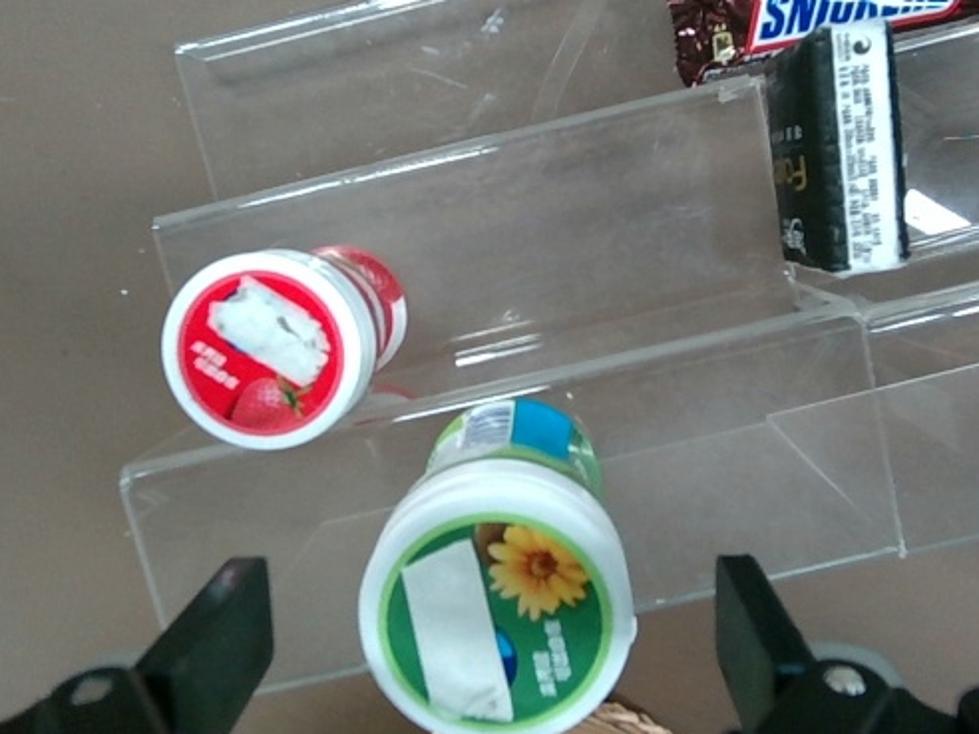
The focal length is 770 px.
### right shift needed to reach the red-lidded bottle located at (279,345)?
No.

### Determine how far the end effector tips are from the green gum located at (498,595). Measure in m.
Around 0.008 m.

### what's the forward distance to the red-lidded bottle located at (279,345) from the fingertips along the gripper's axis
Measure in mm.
Around 55 mm.

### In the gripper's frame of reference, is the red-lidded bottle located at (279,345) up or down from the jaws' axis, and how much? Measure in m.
0.035 m up.

